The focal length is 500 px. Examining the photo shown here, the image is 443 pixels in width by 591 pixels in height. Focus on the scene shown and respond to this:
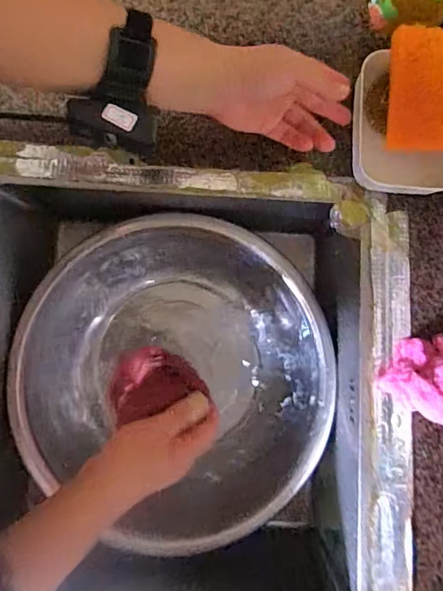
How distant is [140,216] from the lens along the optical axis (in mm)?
634

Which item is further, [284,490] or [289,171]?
[284,490]

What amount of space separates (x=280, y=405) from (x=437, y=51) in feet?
1.554

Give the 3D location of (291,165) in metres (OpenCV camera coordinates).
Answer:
(0.076, -0.144, 0.532)

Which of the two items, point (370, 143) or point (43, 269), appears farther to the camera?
point (43, 269)

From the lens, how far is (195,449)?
0.489 m

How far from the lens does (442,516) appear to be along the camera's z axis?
531 mm

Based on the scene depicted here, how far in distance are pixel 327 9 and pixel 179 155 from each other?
24.7 cm

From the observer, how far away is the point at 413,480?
0.534 metres

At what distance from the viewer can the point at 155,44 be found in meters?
0.366

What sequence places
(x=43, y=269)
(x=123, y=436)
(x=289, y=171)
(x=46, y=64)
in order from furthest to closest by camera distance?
(x=43, y=269), (x=289, y=171), (x=123, y=436), (x=46, y=64)

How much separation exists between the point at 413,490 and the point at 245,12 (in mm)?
540

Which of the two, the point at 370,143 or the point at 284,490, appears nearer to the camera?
the point at 370,143

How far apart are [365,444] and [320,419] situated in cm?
10.0

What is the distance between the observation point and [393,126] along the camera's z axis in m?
0.503

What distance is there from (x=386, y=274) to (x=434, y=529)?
24.9 centimetres

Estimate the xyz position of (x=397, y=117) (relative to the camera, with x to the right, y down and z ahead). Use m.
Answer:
(0.183, -0.185, 0.497)

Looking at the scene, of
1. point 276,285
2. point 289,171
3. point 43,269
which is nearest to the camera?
point 289,171

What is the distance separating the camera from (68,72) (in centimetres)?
35.6

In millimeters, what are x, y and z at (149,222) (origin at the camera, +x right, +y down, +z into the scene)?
(-93, -97, 638)

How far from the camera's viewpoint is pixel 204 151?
0.526 metres

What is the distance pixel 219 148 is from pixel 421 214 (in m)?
0.231

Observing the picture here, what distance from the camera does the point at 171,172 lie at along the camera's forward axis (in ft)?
1.733
